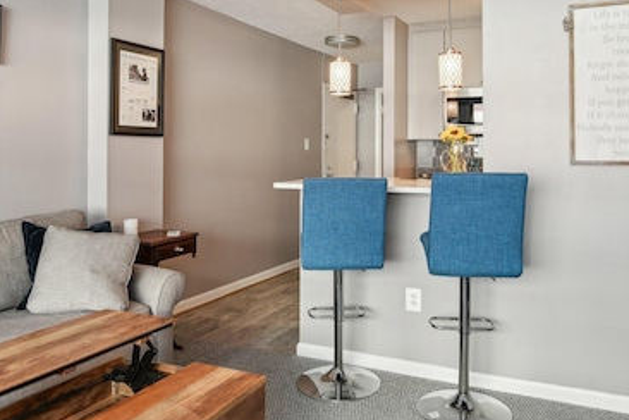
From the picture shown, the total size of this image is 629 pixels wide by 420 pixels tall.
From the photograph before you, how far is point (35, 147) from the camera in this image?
3.31m

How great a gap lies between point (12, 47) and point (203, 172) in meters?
1.83

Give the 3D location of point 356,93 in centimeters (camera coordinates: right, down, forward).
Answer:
(55, -151, 699)

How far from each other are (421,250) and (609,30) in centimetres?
148

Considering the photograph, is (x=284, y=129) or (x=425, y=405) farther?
(x=284, y=129)

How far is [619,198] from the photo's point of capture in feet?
8.57

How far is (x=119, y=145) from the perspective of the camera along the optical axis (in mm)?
3611

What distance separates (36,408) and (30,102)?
186 centimetres

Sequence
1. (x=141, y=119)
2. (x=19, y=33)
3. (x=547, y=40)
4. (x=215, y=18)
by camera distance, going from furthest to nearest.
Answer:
(x=215, y=18)
(x=141, y=119)
(x=19, y=33)
(x=547, y=40)

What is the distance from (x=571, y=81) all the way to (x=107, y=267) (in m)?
2.47

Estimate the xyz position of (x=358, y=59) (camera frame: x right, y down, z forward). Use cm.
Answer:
(52, -178, 635)

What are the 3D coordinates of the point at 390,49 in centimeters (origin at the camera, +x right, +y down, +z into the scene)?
(66, -140, 463)

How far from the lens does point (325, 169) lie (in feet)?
21.7

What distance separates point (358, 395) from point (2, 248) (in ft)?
6.31

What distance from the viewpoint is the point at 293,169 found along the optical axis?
238 inches

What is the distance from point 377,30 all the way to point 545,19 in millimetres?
2507

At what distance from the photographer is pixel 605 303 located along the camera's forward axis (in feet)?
8.82

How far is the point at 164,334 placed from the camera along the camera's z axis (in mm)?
2994

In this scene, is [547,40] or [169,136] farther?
[169,136]

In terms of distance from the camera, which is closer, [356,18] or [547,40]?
[547,40]

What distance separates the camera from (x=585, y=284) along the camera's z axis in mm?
2721

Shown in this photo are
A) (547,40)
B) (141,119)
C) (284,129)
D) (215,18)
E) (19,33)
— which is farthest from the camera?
(284,129)

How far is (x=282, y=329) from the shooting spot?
158 inches
